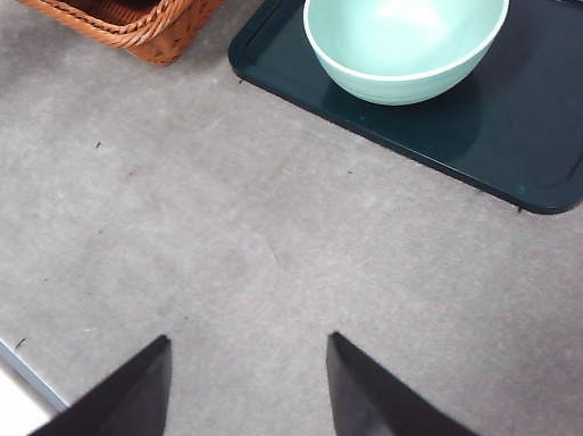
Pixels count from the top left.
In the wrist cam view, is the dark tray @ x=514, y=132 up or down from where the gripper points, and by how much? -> up by 1.2 centimeters
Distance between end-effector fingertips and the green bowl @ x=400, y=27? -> 32.3 centimeters
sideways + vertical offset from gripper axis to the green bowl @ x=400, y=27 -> right by 11.1 centimeters, up by 7.3 centimeters
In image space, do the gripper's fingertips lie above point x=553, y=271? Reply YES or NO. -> NO
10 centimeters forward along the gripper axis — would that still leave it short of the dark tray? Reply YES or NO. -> YES
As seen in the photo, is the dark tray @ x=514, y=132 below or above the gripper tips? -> above
